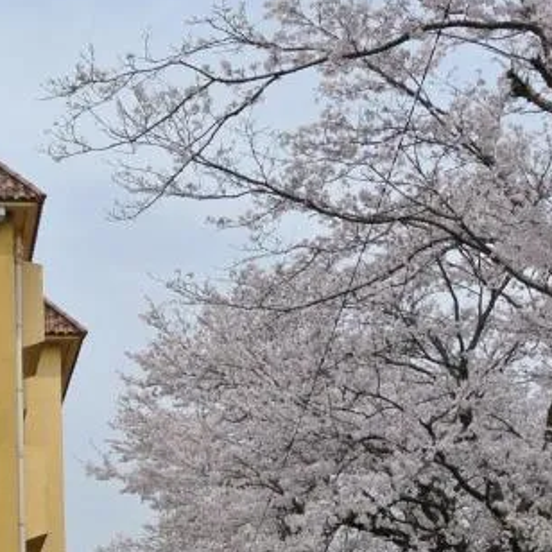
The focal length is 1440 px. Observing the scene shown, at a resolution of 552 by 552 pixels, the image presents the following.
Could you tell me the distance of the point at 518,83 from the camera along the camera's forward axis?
1163 cm

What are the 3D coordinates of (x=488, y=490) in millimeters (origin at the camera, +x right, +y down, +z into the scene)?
(2358, 2386, 16159)

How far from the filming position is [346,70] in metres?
12.6

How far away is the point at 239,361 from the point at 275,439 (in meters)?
1.54

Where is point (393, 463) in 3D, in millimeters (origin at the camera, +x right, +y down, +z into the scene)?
(1293, 2069, 15957)

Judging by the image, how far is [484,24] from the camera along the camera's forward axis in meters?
11.0

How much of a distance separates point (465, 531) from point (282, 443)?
2563mm

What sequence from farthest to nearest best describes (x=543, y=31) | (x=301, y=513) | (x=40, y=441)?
1. (x=40, y=441)
2. (x=301, y=513)
3. (x=543, y=31)

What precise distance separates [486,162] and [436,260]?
2.87 metres

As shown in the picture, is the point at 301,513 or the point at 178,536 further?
the point at 178,536

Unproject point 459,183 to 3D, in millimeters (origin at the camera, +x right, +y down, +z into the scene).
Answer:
(1770, -890, 14083)

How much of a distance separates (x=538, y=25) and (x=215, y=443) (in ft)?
34.8

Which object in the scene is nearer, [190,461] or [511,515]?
[511,515]

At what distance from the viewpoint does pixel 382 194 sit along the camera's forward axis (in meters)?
12.6

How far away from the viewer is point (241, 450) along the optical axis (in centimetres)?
1878

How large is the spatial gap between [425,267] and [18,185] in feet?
20.6

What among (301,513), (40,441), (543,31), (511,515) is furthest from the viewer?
(40,441)

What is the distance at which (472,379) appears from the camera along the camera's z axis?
15.9 m

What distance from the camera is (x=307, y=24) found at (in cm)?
1174

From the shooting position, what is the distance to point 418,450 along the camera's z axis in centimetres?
1595

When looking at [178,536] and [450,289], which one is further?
[178,536]

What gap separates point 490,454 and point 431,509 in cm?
160

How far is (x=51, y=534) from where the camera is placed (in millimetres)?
23055
